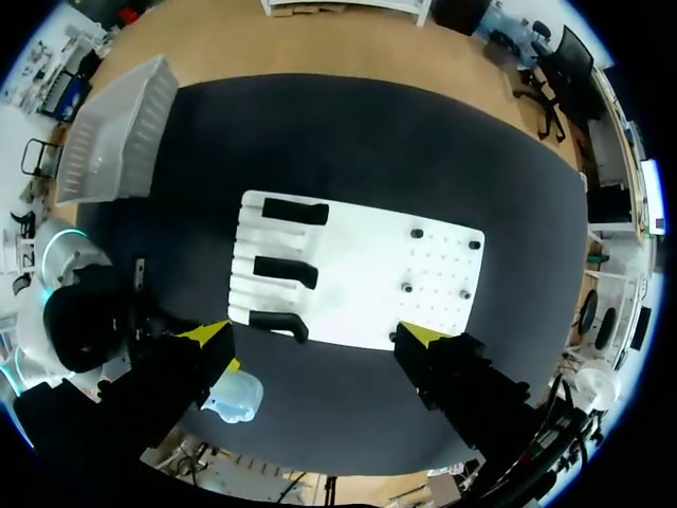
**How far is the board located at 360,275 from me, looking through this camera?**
It's 23.9 cm away.

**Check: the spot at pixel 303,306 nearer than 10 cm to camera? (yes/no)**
no

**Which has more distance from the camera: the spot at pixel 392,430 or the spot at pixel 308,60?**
Probably the spot at pixel 308,60.

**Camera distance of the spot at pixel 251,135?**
Somewhere near 24.8 cm.

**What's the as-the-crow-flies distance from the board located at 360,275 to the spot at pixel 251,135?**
roughly 21.5 cm

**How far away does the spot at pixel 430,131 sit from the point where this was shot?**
About 23.3 cm.

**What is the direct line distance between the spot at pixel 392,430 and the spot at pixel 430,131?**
About 43.1 cm apart.

